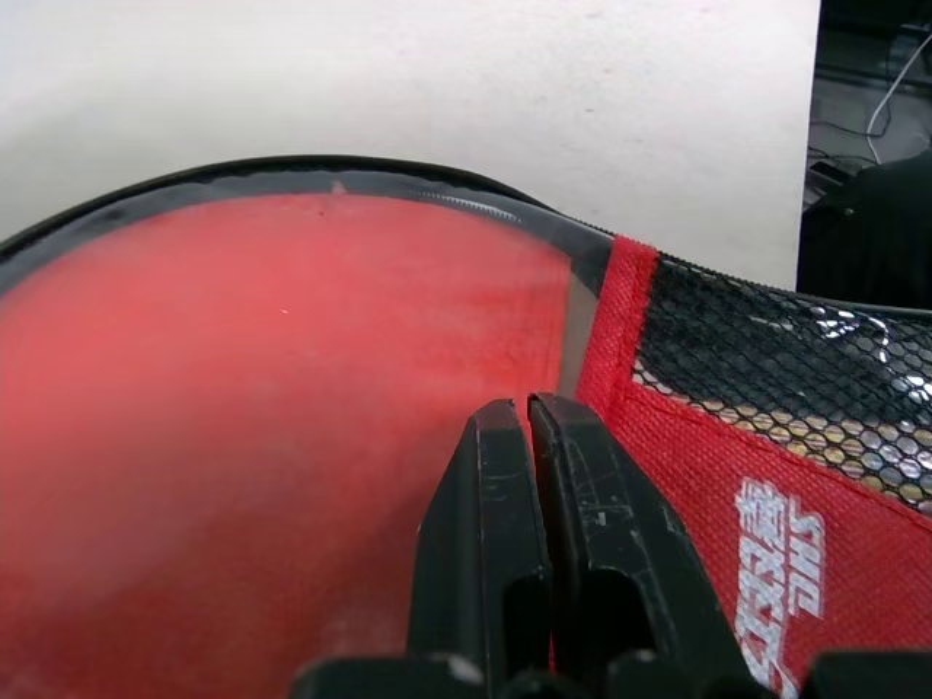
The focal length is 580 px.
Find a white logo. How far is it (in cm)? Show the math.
Position in the image: (781, 549)
Endpoints: (739, 588), (822, 589)
Apparent size = √((822 - 739)² + (589 - 588)²) = 83 px
Physical size ≈ 1.4 cm
Depth = focal length × physical size / apparent size = 580 × 1.4 / 83 = 9.8 cm
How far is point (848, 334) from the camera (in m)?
0.123
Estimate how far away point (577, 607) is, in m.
0.062
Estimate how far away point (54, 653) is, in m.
0.086
